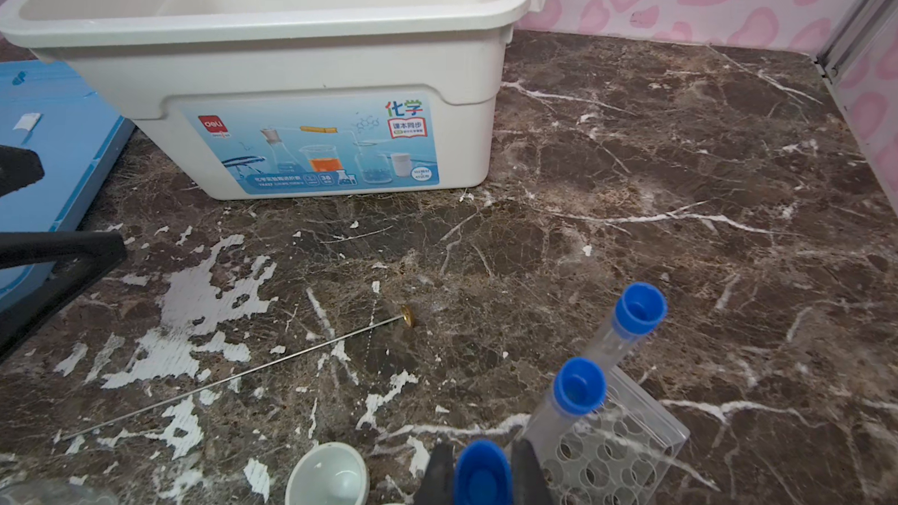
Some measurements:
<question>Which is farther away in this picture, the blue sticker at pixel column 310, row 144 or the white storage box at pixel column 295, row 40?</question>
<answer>blue sticker</answer>
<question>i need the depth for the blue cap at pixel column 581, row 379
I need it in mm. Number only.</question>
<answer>125</answer>
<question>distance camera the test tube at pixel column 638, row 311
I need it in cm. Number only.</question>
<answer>13.8</answer>
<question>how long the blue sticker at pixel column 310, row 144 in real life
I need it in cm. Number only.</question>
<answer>18.1</answer>
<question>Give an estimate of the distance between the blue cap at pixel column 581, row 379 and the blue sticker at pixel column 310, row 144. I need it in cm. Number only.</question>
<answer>27.8</answer>
